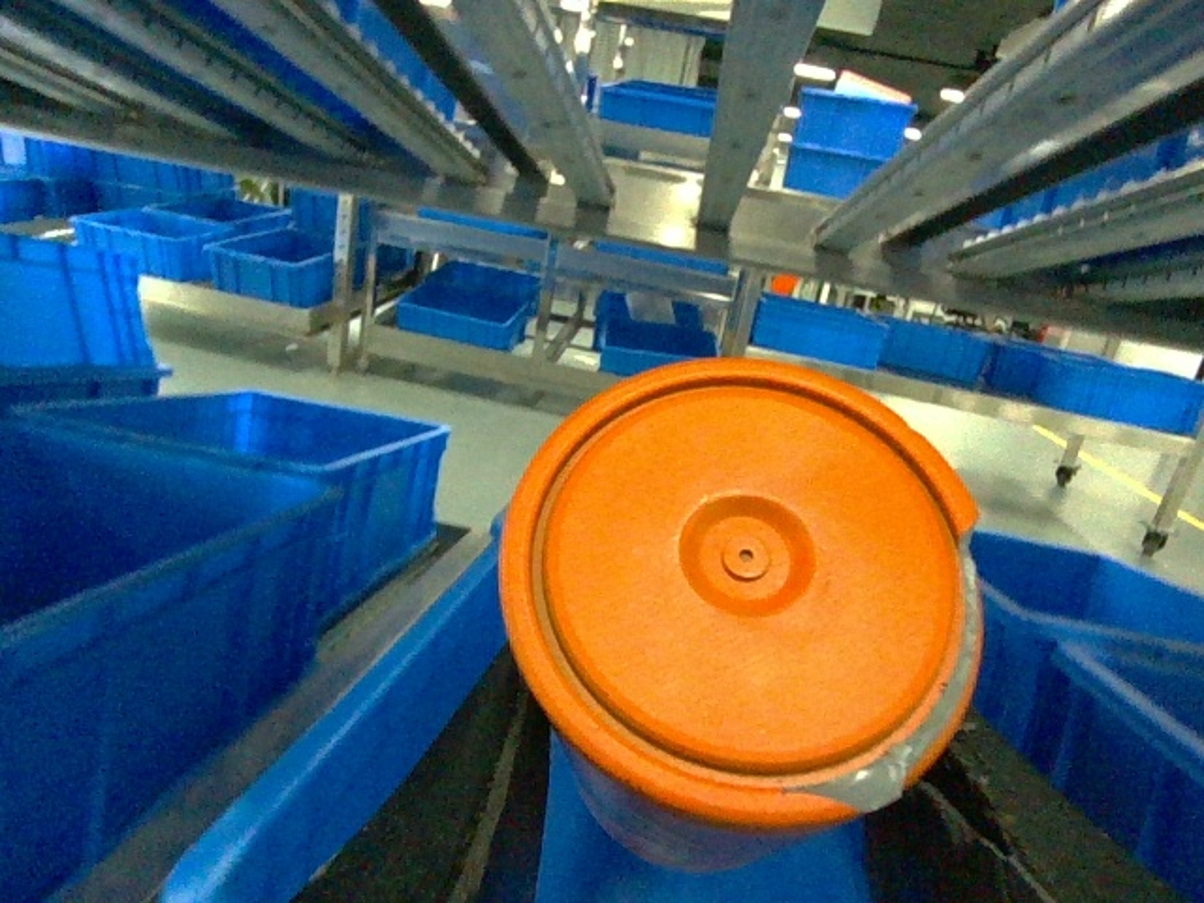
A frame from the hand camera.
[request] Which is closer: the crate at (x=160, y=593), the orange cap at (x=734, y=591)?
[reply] the orange cap
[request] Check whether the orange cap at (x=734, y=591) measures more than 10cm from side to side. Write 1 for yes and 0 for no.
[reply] 0
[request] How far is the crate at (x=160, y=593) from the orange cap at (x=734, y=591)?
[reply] approx. 17.7in
